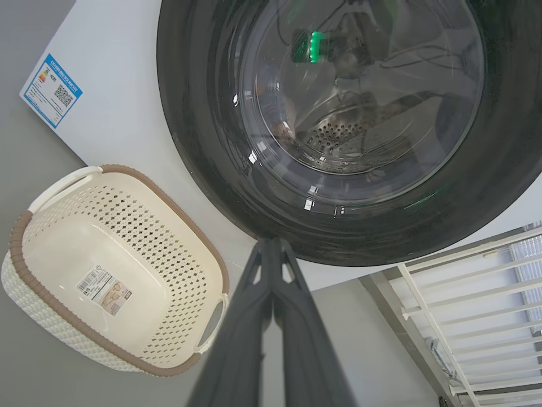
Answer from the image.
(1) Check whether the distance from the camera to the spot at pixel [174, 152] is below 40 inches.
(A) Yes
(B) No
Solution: A
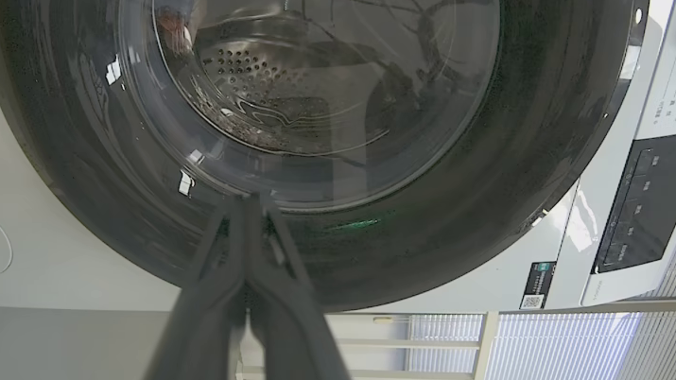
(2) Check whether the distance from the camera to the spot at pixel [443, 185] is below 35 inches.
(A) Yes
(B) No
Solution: A
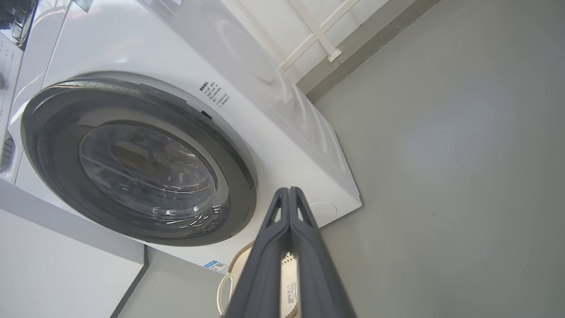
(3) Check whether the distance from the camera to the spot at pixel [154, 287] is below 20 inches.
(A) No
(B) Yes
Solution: A
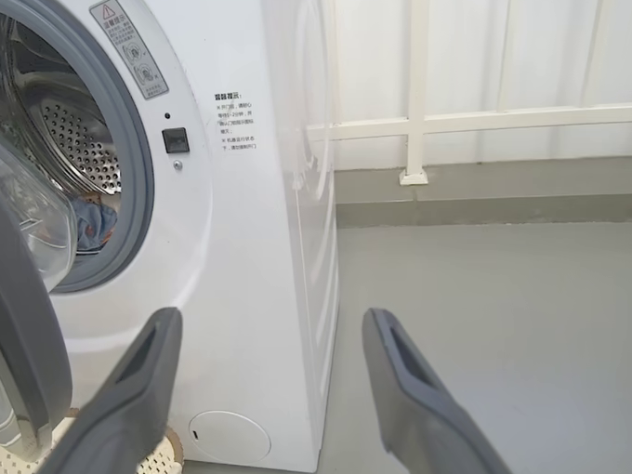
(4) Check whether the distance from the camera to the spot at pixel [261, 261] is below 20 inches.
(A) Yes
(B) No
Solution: A
